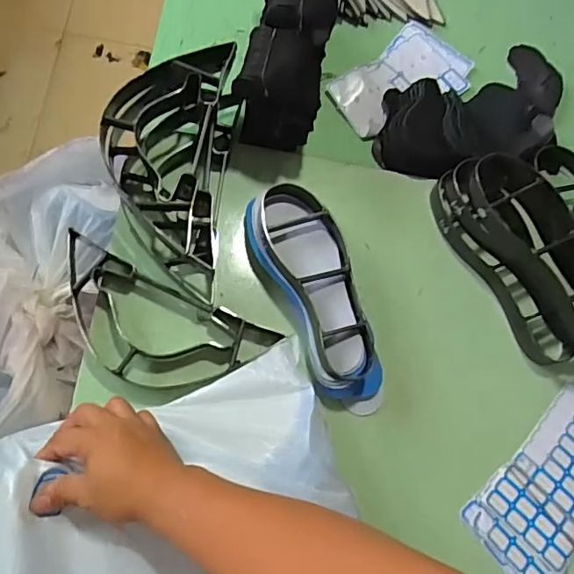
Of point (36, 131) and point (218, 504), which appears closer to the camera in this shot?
point (218, 504)

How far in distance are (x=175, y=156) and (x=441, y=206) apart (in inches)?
13.71

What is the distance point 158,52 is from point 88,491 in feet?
1.920

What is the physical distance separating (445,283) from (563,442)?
23.9 cm

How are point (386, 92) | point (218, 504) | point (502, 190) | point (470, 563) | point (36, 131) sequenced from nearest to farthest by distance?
point (218, 504)
point (470, 563)
point (502, 190)
point (386, 92)
point (36, 131)

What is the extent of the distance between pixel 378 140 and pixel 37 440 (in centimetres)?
54.5

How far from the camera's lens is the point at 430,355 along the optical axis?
65.5cm

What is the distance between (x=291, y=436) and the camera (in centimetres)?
52.1

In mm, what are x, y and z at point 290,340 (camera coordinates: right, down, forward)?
(5, 61, 603)

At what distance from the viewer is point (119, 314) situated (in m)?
0.614

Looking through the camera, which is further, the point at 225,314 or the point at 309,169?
the point at 309,169

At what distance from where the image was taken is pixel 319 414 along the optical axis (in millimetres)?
555

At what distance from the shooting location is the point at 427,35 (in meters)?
0.776

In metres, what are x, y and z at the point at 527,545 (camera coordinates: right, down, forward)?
(0.277, 0.299, 0.605)

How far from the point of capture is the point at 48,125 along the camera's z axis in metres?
1.458

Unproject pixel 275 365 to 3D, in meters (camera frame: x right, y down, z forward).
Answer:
(-0.013, 0.087, 0.581)

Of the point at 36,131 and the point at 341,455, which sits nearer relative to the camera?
the point at 341,455

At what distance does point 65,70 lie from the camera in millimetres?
1480

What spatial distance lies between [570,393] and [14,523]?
625 mm

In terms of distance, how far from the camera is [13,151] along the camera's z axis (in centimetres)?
143.7

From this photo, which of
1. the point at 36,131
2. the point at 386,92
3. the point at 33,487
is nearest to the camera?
the point at 33,487

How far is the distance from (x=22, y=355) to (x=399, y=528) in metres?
0.557

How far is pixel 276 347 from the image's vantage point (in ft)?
1.960
